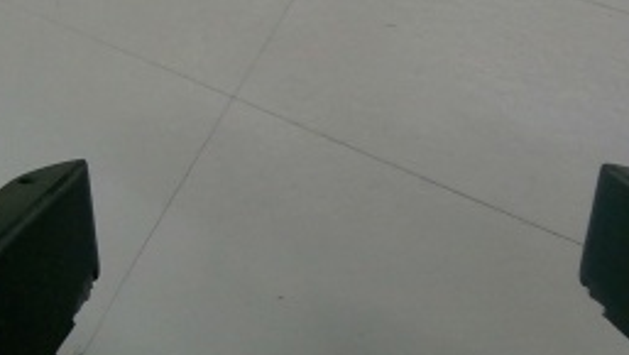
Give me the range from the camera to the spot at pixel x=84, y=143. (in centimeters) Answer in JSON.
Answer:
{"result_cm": 20.1}
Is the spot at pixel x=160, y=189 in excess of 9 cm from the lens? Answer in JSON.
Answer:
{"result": true}
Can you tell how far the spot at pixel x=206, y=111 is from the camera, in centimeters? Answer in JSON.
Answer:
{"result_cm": 20.2}
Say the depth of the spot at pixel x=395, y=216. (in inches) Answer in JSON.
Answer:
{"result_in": 7.2}
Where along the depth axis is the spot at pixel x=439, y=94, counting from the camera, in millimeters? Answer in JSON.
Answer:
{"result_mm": 198}
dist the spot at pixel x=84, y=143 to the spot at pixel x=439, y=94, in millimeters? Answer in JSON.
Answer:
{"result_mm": 136}
